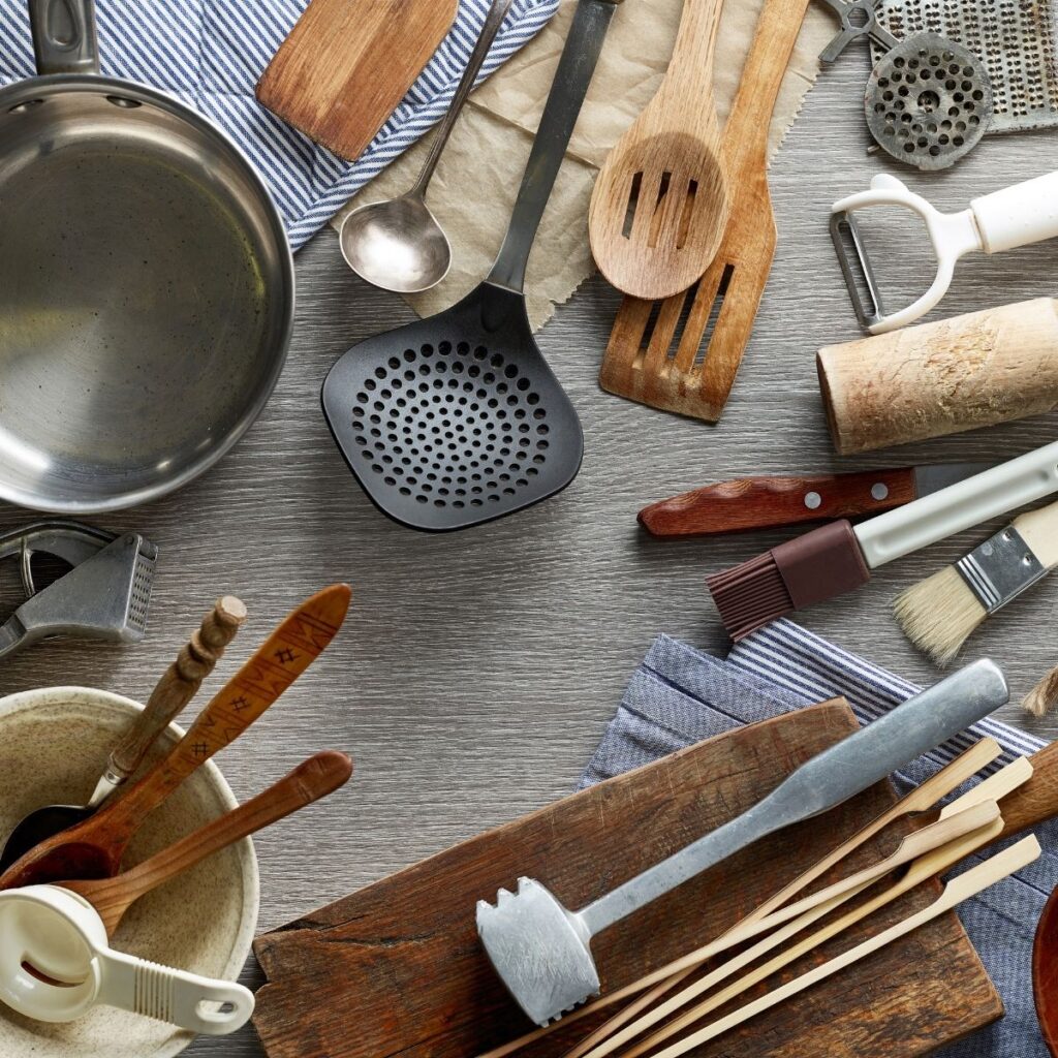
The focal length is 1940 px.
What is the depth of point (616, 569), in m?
0.81
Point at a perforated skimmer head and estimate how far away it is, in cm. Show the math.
Position in the image: (454, 415)
Endpoints: (324, 411), (579, 423)
Size in the image = sqrt((579 - 324)^2 + (423 - 411)^2) = 255 px
Actual size: about 10.3 cm
Distance from the camera = focal length * actual size / size in the image = 1940 * 10.3 / 255 = 78.4 cm
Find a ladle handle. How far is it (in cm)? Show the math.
Position in the image: (231, 709)
Endpoints: (106, 838), (348, 586)
Size in the image = sqrt((348 - 106)^2 + (838 - 586)^2) = 349 px
Actual size: about 12.3 cm
Distance from the camera = focal length * actual size / size in the image = 1940 * 12.3 / 349 = 68.4 cm
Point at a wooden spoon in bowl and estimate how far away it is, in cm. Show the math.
Position in the image: (215, 835)
Endpoints: (92, 905), (350, 760)
Size in the image = sqrt((350 - 92)^2 + (905 - 760)^2) = 296 px
Actual size: about 10.6 cm
Distance from the camera = focal length * actual size / size in the image = 1940 * 10.6 / 296 = 69.5 cm
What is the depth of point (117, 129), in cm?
76.8
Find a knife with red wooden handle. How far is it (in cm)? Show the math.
Position in the image: (795, 500)
Endpoints: (640, 520), (988, 466)
Size in the image = sqrt((988 - 640)^2 + (520 - 466)^2) = 352 px
Actual size: about 14.6 cm
Distance from the camera = focal length * actual size / size in the image = 1940 * 14.6 / 352 = 80.5 cm
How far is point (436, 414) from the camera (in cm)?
79.0
